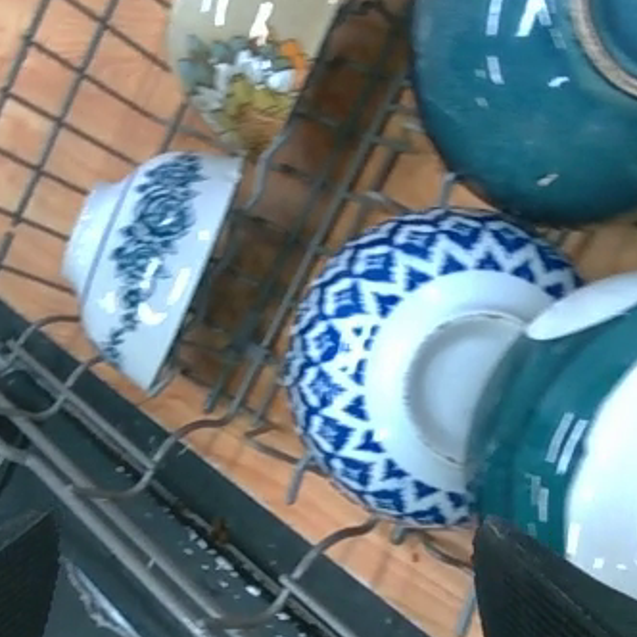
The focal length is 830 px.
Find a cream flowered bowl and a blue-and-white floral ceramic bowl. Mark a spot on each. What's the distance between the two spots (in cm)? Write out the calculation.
Cream flowered bowl: at (254, 14), depth ≈ 32.1 cm
Blue-and-white floral ceramic bowl: at (430, 292), depth ≈ 25.1 cm
Gap in the image plane ≈ 13.3 cm
Depth gap = 32.1 - 25.1 = 7.0 cm
Total distance = √(gap in the image plane² + depth gap²) = √(13.3² + 7.0²) = 15.0 cm
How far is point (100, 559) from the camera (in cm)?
45.9
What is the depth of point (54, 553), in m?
0.150
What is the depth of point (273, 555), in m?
0.392
